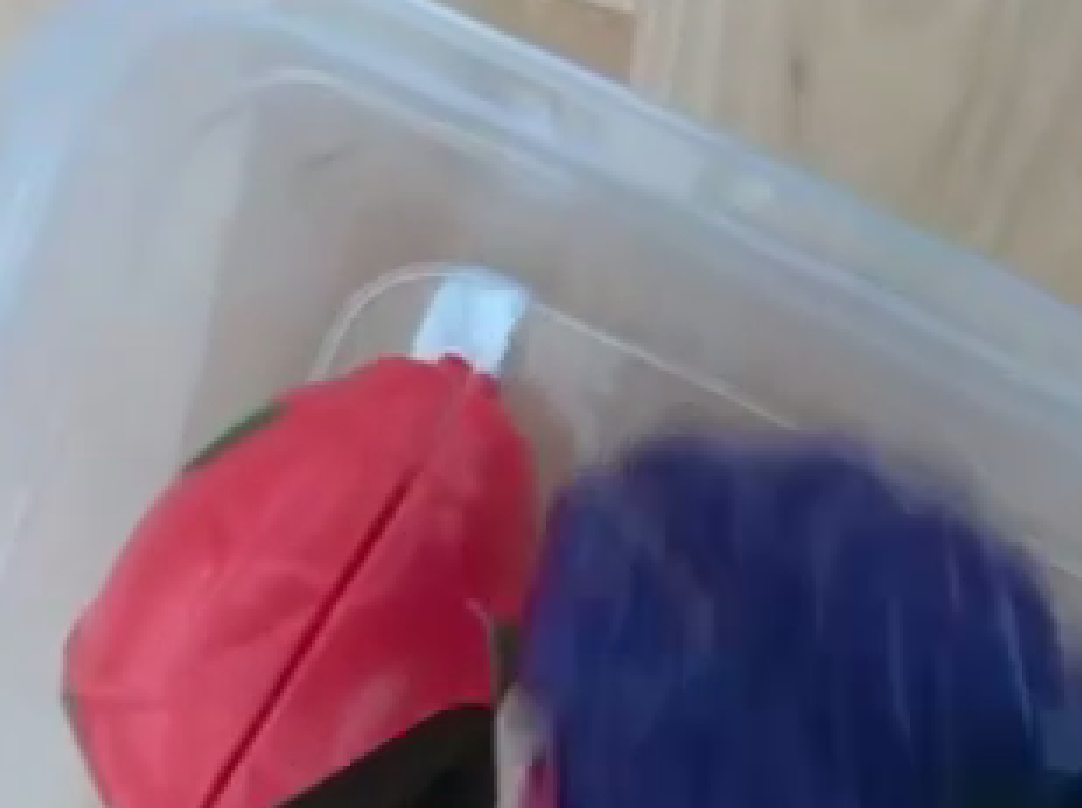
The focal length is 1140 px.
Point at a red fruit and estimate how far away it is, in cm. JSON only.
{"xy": [323, 561], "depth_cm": 12.0}
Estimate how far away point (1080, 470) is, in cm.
16.3
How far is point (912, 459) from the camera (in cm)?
16.3
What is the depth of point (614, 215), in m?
0.159
